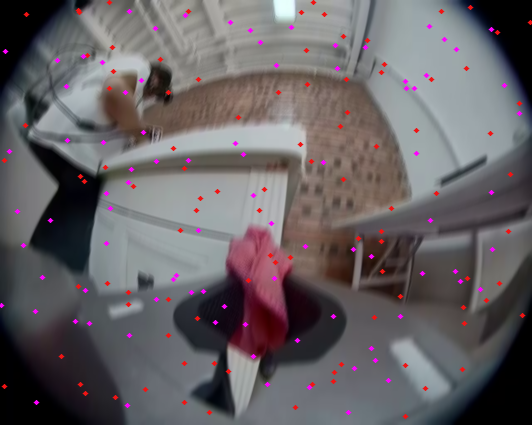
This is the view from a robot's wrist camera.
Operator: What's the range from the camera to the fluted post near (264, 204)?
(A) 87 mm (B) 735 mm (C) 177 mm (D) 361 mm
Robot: (C)
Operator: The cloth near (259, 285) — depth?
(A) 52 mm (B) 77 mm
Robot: (B)
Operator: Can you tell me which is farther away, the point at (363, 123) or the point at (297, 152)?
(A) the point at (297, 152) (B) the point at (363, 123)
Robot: (B)
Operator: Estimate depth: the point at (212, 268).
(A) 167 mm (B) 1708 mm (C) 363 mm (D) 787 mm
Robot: (A)
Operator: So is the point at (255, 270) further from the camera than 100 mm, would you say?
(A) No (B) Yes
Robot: (A)
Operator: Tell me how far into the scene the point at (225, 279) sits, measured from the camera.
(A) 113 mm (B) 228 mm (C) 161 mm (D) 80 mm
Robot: (D)
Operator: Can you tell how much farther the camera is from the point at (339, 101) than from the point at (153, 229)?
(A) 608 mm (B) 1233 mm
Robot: (A)
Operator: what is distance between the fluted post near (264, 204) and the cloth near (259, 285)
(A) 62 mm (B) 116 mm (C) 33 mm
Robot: (B)
